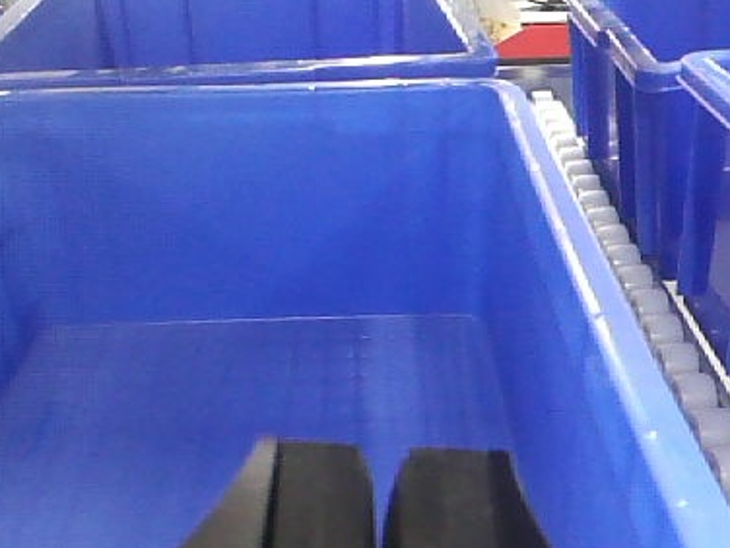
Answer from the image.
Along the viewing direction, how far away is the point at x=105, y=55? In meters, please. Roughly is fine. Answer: 1.01
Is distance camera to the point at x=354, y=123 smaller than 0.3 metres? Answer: no
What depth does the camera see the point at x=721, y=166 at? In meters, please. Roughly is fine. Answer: 0.56
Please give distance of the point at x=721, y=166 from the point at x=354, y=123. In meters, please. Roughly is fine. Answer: 0.21
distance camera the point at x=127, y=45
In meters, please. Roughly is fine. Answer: 1.03
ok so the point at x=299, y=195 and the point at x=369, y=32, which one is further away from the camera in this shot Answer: point at x=369, y=32
